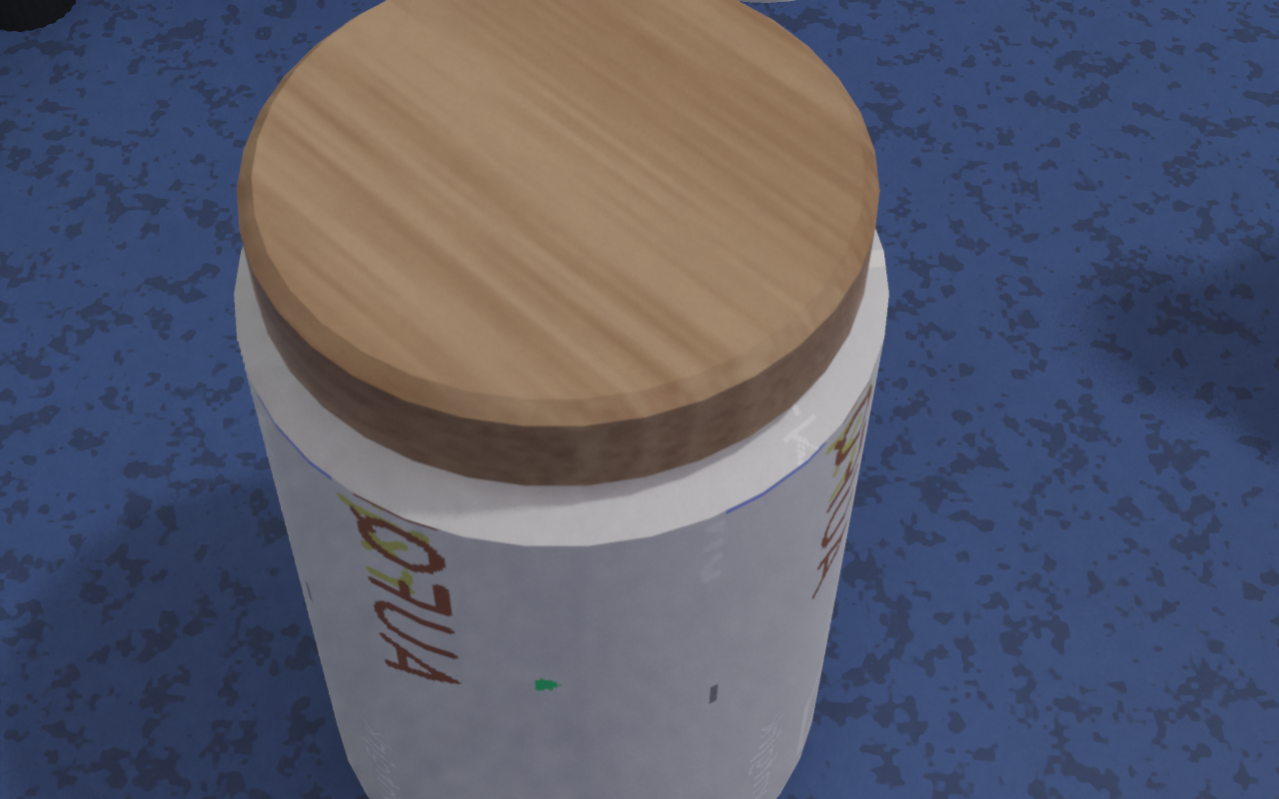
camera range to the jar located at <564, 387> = 0.190m.
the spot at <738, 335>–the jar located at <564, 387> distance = 0.020m.
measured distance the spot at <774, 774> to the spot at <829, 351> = 0.099m.
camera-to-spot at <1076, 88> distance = 0.402m.
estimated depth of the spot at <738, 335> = 0.194m.
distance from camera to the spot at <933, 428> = 0.344m.
